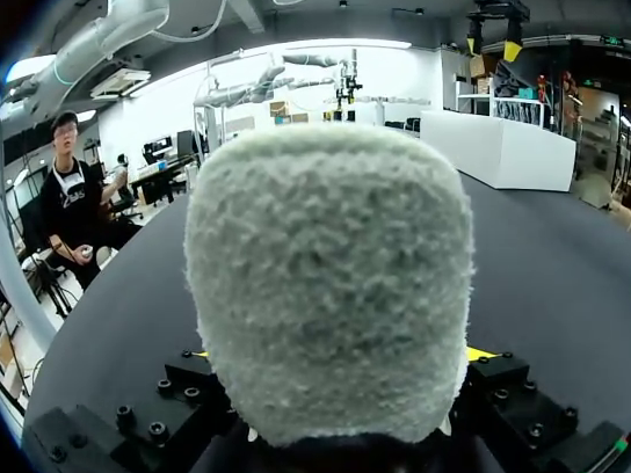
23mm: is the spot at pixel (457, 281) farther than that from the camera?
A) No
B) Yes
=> B)
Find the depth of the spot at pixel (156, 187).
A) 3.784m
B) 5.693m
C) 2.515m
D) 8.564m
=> A)
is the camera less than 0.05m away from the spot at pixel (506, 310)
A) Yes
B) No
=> B)
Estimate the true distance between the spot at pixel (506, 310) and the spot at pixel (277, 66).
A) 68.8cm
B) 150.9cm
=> B)
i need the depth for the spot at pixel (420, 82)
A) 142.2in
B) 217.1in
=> A)
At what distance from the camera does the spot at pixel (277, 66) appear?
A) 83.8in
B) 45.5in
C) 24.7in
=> B)
